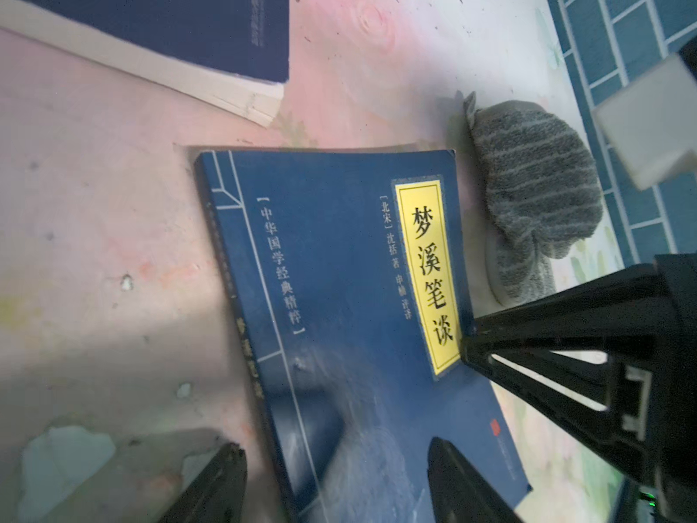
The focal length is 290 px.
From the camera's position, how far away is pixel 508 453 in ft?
0.566

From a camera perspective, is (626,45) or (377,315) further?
(626,45)

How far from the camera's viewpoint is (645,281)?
12.2 cm

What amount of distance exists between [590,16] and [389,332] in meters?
0.615

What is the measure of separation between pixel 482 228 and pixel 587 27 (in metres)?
0.488

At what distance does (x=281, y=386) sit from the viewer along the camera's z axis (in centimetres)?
9.6

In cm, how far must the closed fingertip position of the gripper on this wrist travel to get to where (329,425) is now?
1.3

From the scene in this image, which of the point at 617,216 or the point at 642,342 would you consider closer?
the point at 642,342

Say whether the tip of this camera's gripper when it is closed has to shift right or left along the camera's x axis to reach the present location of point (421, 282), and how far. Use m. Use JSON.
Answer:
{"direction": "right", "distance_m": 0.040}

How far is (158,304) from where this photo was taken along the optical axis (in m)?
0.087

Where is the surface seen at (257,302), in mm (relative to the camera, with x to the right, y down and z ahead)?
(-31, 13, 96)

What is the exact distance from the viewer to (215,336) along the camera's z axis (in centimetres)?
9.5

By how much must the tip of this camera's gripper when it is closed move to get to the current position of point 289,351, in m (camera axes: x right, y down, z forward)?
(-0.017, -0.026, 0.008)

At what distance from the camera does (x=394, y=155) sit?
5.79 inches

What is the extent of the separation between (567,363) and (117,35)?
203mm

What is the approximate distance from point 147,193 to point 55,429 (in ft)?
0.212

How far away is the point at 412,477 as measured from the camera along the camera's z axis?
12.3cm

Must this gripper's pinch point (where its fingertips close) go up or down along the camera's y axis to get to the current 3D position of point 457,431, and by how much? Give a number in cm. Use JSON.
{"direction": "down", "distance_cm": 2.6}

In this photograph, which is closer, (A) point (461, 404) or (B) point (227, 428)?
(B) point (227, 428)

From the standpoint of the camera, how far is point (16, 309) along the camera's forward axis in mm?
69

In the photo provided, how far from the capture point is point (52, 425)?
68mm

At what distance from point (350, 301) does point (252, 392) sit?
0.159ft

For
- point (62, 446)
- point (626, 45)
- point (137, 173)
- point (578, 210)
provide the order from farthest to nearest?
point (626, 45) → point (578, 210) → point (137, 173) → point (62, 446)

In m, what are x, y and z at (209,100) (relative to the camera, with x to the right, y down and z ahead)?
(-0.051, -0.055, 0.109)

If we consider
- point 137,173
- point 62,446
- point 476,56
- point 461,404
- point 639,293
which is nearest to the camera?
point 62,446

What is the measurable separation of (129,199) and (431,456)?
118mm

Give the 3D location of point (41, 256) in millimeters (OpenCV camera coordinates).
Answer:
(-81, -1, 74)
